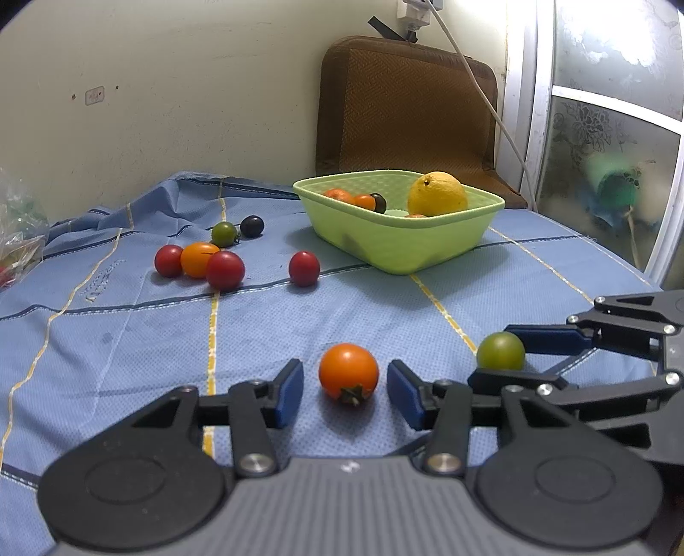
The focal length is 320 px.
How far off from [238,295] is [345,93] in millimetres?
354

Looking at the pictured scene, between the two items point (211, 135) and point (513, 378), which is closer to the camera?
point (513, 378)

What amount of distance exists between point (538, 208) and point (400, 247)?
53.6 cm

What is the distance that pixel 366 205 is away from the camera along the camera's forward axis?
13.00 inches

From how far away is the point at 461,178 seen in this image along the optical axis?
522 mm

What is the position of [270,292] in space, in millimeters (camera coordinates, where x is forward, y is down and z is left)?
(226, -1, 58)

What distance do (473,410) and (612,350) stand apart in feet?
0.352

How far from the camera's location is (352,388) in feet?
0.442

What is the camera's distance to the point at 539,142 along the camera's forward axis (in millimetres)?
514

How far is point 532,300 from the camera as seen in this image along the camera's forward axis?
0.226 meters

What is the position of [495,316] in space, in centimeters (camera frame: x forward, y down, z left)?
(20.9, 1.7, -10.3)

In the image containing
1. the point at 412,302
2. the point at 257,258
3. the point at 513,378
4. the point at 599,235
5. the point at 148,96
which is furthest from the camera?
the point at 599,235

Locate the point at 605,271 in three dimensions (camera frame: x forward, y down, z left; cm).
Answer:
(27.9, -2.5, -29.4)

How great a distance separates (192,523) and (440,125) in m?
0.586

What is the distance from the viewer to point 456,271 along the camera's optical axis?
0.853 feet

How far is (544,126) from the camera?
49.0 centimetres

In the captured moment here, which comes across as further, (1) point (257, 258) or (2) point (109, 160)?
(2) point (109, 160)

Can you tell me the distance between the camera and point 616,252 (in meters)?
0.432

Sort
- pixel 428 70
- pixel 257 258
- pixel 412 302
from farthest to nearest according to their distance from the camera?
pixel 428 70, pixel 257 258, pixel 412 302

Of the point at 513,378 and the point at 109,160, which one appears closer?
the point at 513,378

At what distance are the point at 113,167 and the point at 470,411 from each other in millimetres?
511

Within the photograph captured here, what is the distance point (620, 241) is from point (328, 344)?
0.572 metres

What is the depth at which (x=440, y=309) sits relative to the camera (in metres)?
0.214
